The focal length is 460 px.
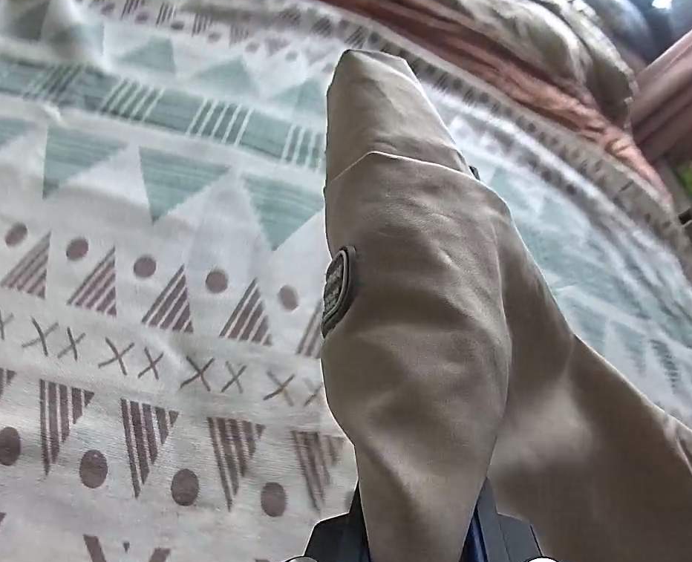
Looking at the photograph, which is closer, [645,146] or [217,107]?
[217,107]

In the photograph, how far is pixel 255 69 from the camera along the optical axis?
0.416 meters

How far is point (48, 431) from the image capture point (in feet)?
0.568

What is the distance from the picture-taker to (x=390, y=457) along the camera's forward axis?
0.090m

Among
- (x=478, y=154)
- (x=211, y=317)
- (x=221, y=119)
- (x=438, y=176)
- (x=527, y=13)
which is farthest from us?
(x=527, y=13)

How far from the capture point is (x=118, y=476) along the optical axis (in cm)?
17.8

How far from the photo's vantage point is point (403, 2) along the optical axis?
2.092 feet

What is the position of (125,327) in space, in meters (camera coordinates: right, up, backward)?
(-0.117, -0.019, -0.219)

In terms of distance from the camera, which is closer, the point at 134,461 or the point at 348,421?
the point at 348,421

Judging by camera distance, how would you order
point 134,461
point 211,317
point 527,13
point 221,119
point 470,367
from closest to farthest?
1. point 470,367
2. point 134,461
3. point 211,317
4. point 221,119
5. point 527,13

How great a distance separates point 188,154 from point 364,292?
0.250 m

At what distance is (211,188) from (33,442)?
19.5cm

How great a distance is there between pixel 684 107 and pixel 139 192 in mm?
1616

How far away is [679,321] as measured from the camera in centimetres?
54.3

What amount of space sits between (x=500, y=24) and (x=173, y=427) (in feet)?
2.803

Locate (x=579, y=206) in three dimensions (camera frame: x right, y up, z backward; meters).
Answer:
(0.313, 0.113, -0.562)

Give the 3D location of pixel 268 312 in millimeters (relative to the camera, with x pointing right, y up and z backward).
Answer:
(-43, -17, -252)

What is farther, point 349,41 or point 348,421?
point 349,41

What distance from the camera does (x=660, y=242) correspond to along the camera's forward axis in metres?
0.672

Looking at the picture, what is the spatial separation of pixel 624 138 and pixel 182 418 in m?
1.036

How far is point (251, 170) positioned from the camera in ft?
1.077

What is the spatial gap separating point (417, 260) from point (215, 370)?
5.67 inches

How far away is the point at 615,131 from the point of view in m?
0.849
